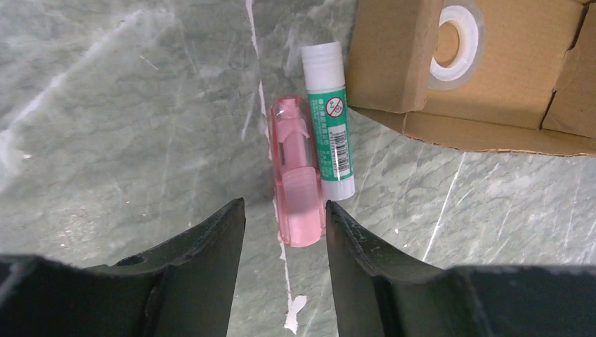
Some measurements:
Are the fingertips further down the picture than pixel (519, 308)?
No
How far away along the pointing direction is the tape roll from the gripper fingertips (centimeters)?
7.8 cm
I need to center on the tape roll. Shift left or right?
Right
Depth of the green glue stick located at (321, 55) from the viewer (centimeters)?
14.1 cm
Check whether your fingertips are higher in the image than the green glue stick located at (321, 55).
No
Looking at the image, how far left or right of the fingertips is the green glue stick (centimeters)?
Right: 1.7 cm
